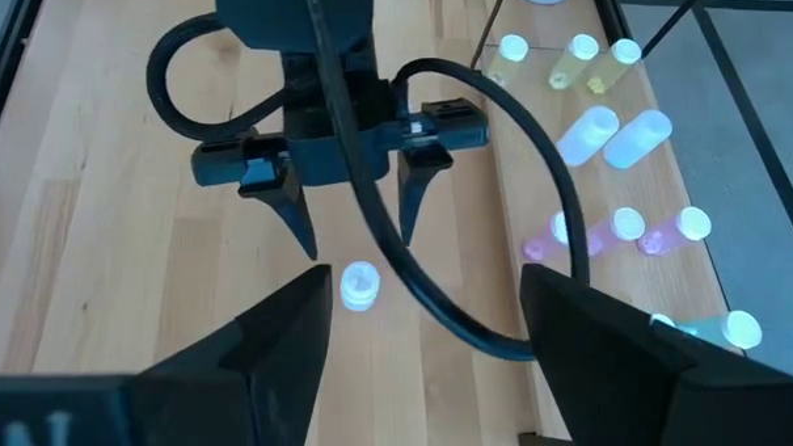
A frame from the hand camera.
what is distance of the white bottle at (646, 130) to the camera
Options: 39.1 cm | 80.1 cm | 164.2 cm
Answer: 39.1 cm
How far must I translate sideways so my jaws align with the white bottle at (646, 130)?
Options: 23.0 cm left | 23.0 cm right
Answer: 23.0 cm right
